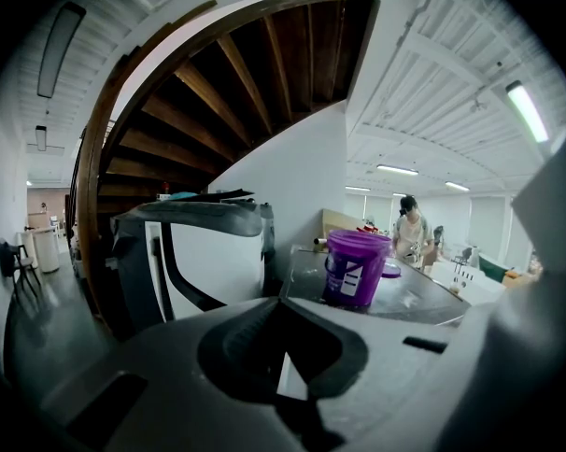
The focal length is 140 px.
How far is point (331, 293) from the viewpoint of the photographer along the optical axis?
332mm

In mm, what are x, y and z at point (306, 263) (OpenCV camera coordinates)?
(97, 154, 560)

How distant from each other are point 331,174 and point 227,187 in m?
1.259

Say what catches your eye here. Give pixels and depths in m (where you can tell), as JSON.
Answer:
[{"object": "machine", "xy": [201, 261], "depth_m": 0.396}, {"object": "person", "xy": [410, 232]}, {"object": "bucket", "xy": [354, 266], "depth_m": 0.282}, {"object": "desk", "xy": [421, 301]}, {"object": "wooden stair underside", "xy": [217, 82]}]

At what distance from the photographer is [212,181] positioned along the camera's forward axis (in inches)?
64.64

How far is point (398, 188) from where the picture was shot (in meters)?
4.203

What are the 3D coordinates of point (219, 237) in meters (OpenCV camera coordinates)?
(-0.192, 0.035, 0.406)

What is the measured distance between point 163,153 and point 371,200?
19.248ft

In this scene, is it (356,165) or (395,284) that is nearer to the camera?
(395,284)

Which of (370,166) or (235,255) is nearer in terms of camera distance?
(235,255)

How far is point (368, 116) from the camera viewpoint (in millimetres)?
1652

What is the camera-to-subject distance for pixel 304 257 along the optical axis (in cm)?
64.7

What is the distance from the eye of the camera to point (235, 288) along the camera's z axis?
1.454ft

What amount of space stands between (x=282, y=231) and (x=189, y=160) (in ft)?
4.117

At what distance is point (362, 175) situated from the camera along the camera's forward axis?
157.22 inches

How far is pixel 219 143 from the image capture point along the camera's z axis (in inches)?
48.00

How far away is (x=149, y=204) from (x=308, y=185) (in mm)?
1467

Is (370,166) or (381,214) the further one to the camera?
(381,214)
